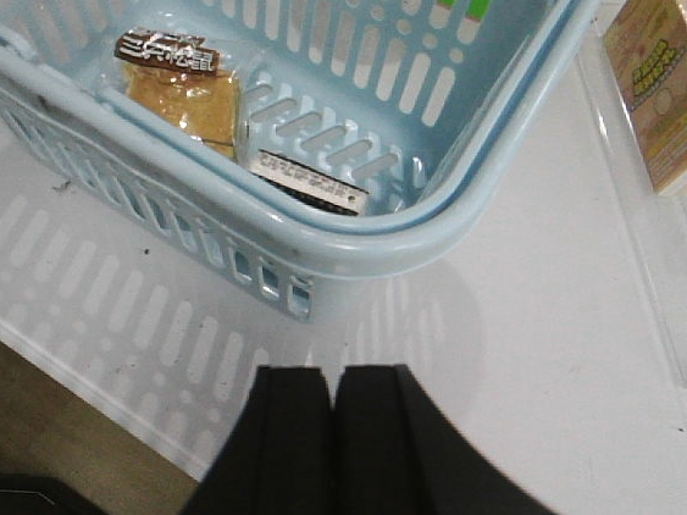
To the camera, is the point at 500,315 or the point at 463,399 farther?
the point at 500,315

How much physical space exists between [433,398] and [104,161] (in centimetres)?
23.7

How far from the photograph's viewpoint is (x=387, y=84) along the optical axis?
0.422 meters

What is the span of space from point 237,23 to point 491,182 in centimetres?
30.5

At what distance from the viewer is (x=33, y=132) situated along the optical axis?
0.348 m

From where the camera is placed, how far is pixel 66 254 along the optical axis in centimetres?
38.4

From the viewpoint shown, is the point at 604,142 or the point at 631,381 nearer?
the point at 631,381

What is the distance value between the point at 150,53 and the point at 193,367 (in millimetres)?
194

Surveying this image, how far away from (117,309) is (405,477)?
0.328 metres

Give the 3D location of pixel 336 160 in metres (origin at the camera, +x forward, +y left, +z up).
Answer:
(0.436, 0.005, 0.071)

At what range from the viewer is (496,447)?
37.2cm

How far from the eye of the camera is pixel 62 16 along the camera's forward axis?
1.274 ft

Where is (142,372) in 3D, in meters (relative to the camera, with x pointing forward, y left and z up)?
(0.361, 0.121, -0.069)

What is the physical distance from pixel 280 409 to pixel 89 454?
1.118 meters

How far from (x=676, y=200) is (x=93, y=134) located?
0.423m

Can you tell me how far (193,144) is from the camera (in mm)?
213

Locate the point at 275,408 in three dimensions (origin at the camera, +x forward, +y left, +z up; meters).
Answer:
(0.098, 0.011, -0.025)

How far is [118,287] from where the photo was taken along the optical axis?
0.380m

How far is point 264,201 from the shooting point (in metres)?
0.207

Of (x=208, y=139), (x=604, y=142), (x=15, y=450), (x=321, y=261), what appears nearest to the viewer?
(x=321, y=261)

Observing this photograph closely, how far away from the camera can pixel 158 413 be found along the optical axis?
13.90 inches

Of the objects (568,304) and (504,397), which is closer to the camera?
(504,397)

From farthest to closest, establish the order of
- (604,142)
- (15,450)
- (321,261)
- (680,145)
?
(15,450) > (604,142) > (680,145) > (321,261)
